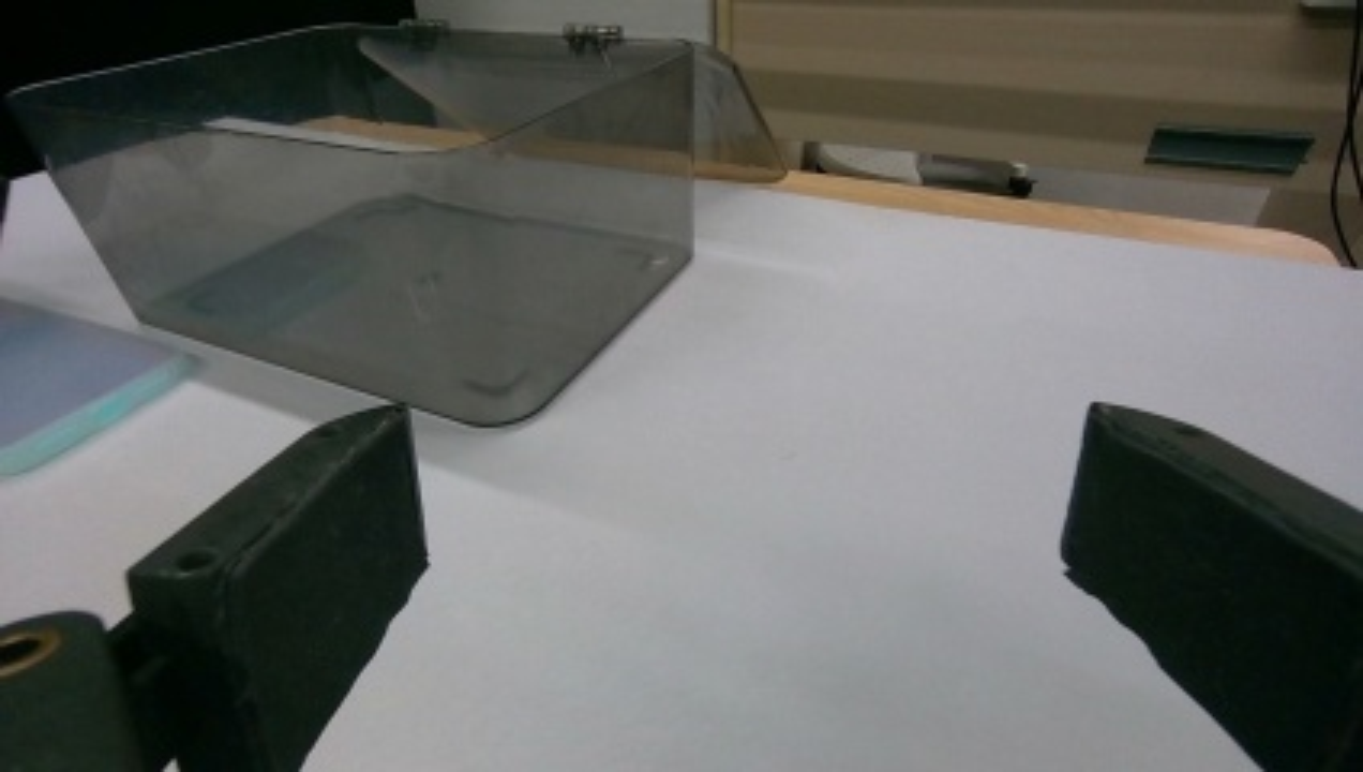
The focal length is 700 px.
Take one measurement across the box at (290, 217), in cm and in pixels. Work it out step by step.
True span ≈ 25.5 cm
Edge pixels: (71, 210), (691, 231)
Span in pixels = √((691 − 71)² + (231 − 210)²) = 620 px
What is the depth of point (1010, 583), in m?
0.185
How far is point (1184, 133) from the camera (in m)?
1.157
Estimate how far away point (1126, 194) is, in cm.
183.2
